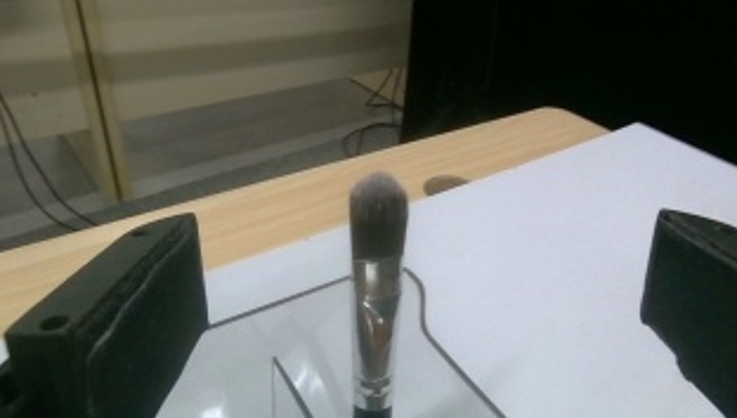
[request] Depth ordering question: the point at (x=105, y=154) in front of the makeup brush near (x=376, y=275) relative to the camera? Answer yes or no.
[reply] no
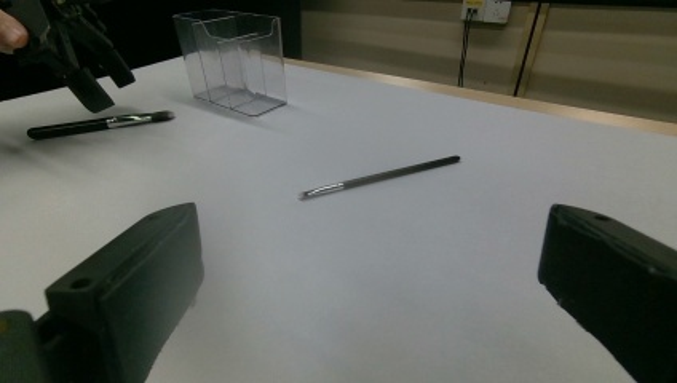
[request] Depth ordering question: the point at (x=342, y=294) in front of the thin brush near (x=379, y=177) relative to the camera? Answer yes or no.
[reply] yes
